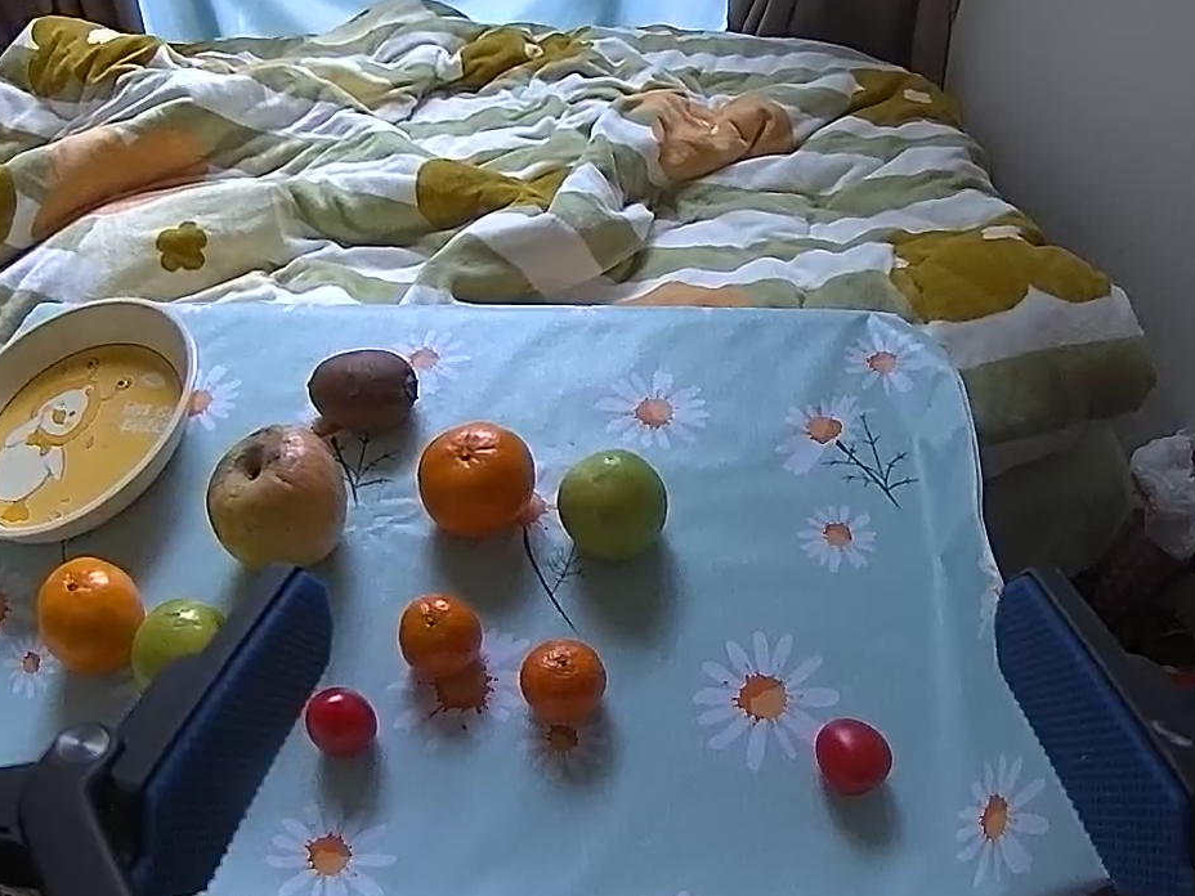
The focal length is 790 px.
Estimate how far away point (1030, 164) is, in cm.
117.4
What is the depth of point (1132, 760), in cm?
6.9
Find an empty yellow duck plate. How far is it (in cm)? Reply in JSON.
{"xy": [67, 417], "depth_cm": 40.9}
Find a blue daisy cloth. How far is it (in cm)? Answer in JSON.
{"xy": [786, 582], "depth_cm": 37.5}
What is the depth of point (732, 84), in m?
1.224
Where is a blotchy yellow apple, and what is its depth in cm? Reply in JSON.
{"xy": [277, 494], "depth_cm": 32.4}
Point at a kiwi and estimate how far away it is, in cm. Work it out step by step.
Pixel: (363, 389)
Edge pixels: (355, 350), (375, 439)
Apparent size = √((375 - 355)² + (439 - 350)²) = 91 px
True size ≈ 5.2 cm
Depth = focal length · true size / apparent size = 790 · 5.2 / 91 = 45.1 cm
